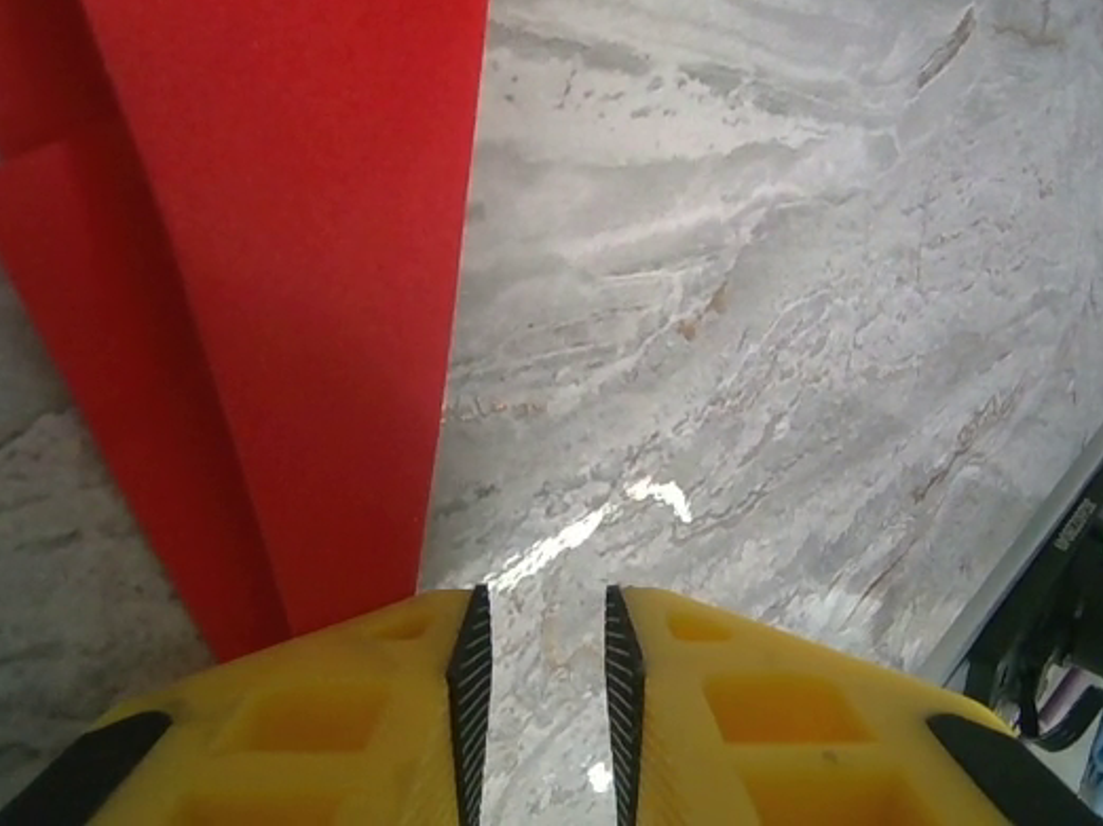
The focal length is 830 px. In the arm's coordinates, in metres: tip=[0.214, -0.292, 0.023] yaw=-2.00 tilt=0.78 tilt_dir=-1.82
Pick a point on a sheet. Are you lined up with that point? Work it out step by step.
Sheet: pixel (269, 129)
Where the gripper would land if lowered vertically: (469, 579)
Offset right in the image ≈ -0.022 m
Offset up in the image ≈ 0.056 m
Image right, in the arm's axes = (cos(yaw), sin(yaw)) = (cos(-2.00), sin(-2.00)) = (-0.416, -0.909)
Image up, in the arm's axes = (-sin(yaw), cos(yaw)) = (0.909, -0.416)
Move = offset right · image right + offset up · image up = -0.022 · (-0.416, -0.909) + 0.056 · (0.909, -0.416) = (0.060, -0.003) m
New position = tip + move = (0.214, -0.292) + (0.060, -0.003) = (0.274, -0.295) m
Length of the move = √(0.060² + (-0.003)²) = 0.060 m
Lined up (within 0.02 m)? 0.060 ≥ 0.02, so no
